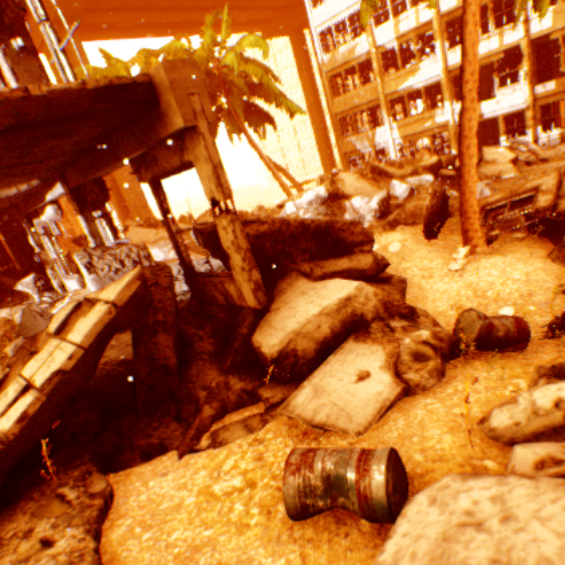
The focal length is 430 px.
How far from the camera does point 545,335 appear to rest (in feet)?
19.5

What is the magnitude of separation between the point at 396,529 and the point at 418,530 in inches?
6.3

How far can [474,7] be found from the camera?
6.74 metres

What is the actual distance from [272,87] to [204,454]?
2683cm

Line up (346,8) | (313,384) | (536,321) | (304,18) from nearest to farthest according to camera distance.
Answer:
(313,384) → (536,321) → (346,8) → (304,18)

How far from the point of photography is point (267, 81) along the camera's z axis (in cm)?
2790

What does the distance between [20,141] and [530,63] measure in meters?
28.0

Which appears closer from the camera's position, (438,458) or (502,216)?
(438,458)

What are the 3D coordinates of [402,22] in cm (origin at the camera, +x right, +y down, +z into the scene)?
(798, -1669, 2958)

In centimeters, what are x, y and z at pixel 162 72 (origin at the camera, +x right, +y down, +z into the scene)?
(-131, -230, 527)

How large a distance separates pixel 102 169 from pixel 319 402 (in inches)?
218

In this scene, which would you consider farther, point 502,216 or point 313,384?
point 502,216

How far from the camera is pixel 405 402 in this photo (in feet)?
14.7

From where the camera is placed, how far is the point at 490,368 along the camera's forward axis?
5.02 meters

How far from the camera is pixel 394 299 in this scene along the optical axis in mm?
5863

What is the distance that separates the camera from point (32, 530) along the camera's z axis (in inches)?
154

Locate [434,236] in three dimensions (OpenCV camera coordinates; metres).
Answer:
(3.90, -1.12, 10.80)

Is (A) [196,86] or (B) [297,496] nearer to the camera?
(B) [297,496]

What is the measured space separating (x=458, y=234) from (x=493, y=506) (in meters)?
9.74

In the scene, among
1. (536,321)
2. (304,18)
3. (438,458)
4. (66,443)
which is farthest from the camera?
(304,18)

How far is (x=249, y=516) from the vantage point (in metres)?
3.40

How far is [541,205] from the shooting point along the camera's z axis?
29.9ft

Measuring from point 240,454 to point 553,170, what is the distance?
17.4m
